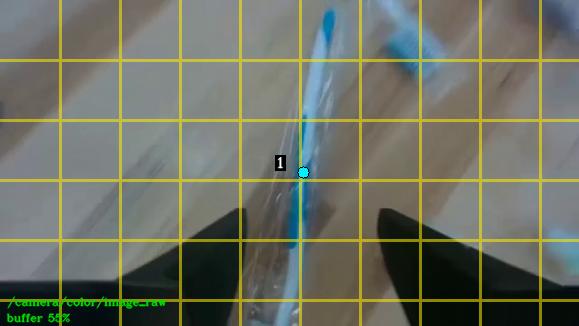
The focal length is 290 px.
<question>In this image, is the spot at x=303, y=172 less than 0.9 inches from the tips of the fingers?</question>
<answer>No.</answer>
